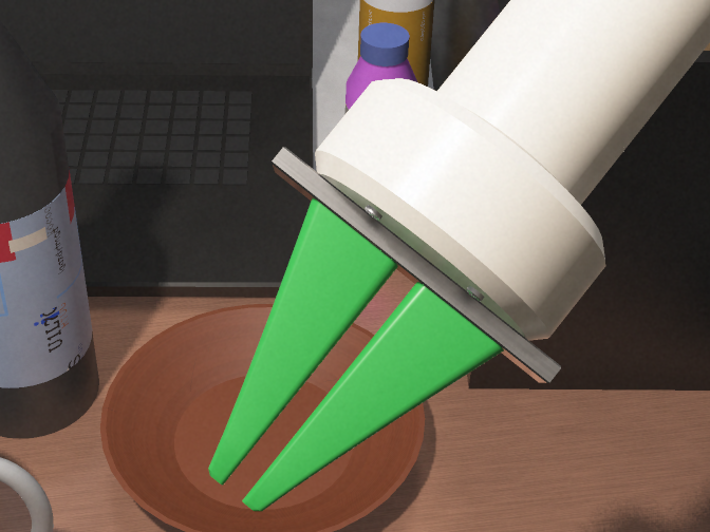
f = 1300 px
Which one is less deep in the scene, the laptop @ (135, 138) or the plate @ (191, 412)? Between the laptop @ (135, 138) and the plate @ (191, 412), the one that comes first in depth is the plate.
By how much does the camera's distance to the spot at pixel (661, 345) exceed its distance to the spot at pixel (251, 372)? Relative to the spot at pixel (251, 372), the spot at pixel (661, 345) is further back by 37.1 centimeters.
i need the depth for the spot at pixel (418, 263) The distance from the camera to the spot at pixel (418, 263) is 35.5 centimeters.
How far from the camera would you say the spot at pixel (103, 160) is? The photo places the spot at pixel (103, 160) at a depth of 88.0 centimeters.
How far is the spot at pixel (428, 21) away from the laptop @ (135, 138)? Measured point to point, the spot at pixel (428, 21) and the laptop @ (135, 138) are 21.7 centimeters apart.
